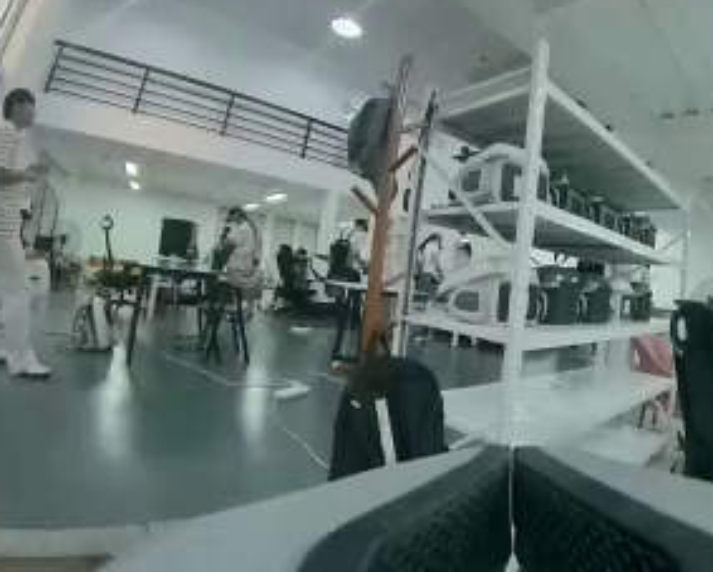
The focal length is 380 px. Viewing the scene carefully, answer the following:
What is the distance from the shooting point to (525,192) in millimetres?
1043

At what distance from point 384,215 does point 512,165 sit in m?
0.61

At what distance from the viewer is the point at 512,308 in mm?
1053

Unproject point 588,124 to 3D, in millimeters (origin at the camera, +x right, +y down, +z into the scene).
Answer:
(834, -627, 1172)

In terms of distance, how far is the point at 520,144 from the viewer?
1.60 m

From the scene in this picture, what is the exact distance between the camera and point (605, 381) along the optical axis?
6.463 ft

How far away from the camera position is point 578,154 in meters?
1.54

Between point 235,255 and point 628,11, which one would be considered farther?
point 235,255

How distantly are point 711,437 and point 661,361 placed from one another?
1965mm

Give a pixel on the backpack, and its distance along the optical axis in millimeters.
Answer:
(386, 414), 881 millimeters

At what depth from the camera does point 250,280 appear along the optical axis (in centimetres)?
365.0

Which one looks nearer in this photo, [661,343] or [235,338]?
[661,343]

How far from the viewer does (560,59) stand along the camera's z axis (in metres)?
2.15

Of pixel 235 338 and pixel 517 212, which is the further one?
pixel 235 338

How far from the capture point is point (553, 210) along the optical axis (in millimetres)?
1096

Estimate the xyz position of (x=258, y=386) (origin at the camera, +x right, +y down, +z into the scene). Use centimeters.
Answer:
(-72.6, 71.8, 288.7)

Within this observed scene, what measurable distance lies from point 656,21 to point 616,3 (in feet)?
1.04

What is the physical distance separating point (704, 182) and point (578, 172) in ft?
12.09
